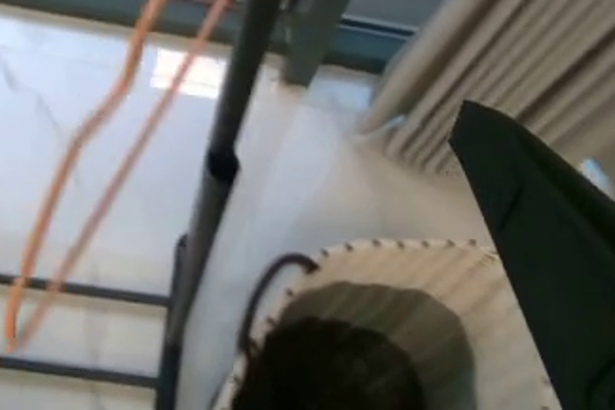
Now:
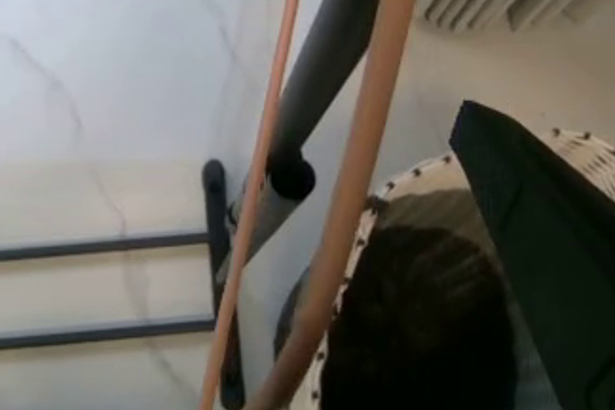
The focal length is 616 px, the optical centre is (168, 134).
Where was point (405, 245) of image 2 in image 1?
[343, 343]
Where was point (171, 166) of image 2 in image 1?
[149, 233]
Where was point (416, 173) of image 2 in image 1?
[348, 248]
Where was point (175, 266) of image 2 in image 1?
[132, 322]
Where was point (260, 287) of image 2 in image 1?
[207, 360]
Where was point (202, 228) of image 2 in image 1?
[164, 293]
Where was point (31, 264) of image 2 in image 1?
[4, 292]
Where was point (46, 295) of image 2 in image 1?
[10, 323]
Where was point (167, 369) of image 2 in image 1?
out of view
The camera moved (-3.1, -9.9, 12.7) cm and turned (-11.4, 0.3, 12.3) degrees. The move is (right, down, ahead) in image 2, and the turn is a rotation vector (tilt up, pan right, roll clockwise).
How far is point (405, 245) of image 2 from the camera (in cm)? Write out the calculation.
In image 1: (343, 343)
Lens distortion: small
Without the rotation = (343, 343) rotated by (11.4, -0.3, -12.3) degrees = (359, 175)
Parallax in y = 175 - 245 = -70 px
Pixels from centre = 175 - 134 = 41 px
Depth = (focal length * move down - pixels from centre * move ahead) / parallax = (616 * (-9.9) - 41 * 12.7) / (-70) = (-6098.4 - 520.7) / (-70) = -6619.1 / (-70) = 94.6 cm
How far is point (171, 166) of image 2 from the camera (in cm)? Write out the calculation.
In image 1: (149, 233)
Lens distortion: small
Without the rotation = (149, 233) rotated by (11.4, -0.3, -12.3) degrees = (154, 113)
Parallax in y = 113 - 166 = -53 px
Pixels from centre = 113 - 134 = -21 px
Depth = (focal length * move down - pixels from centre * move ahead) / parallax = (616 * (-9.9) - (-21) * 12.7) / (-53) = (-6098.4 - (-266.7)) / (-53) = -5831.7 / (-53) = 110.0 cm
